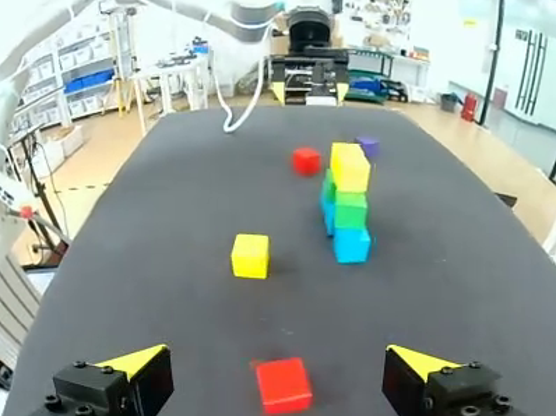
Query: what depth is the red cube @ (284, 383) at
(Unit: mm)
Result: Maybe 177 mm.
Query: For a two-finger grasp, how wide is the yellow cube @ (249, 256) (mm)?
Result: My estimate is 35 mm.
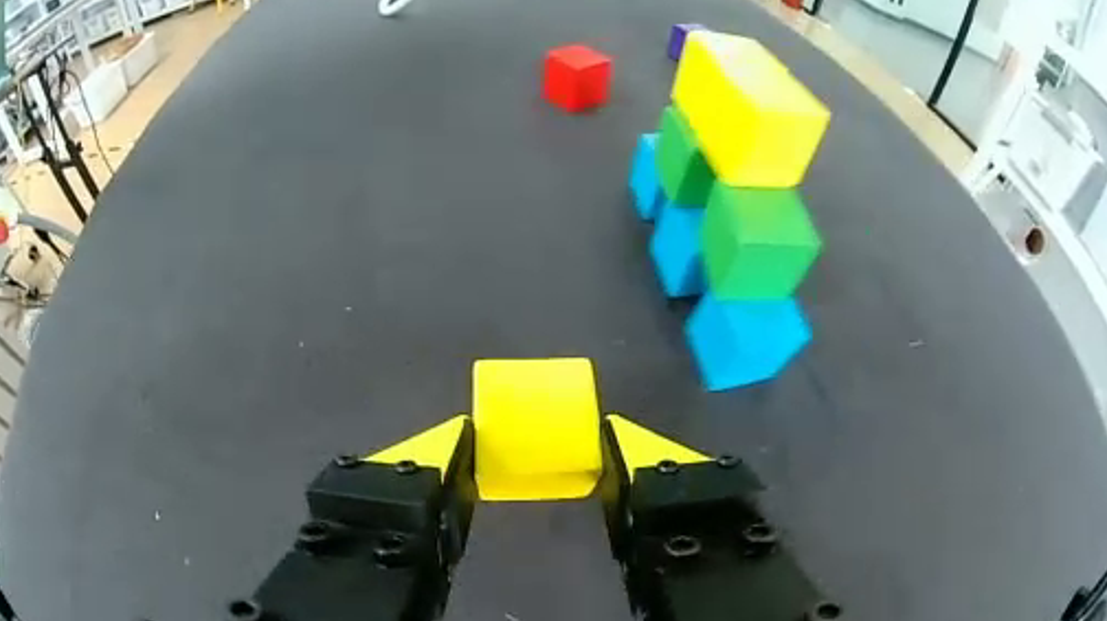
Query: what depth is the red cube @ (576, 71) at
(Unit: mm)
Result: Maybe 256 mm.
Query: For a two-finger grasp, how wide is the red cube @ (576, 71) (mm)?
Result: My estimate is 39 mm.
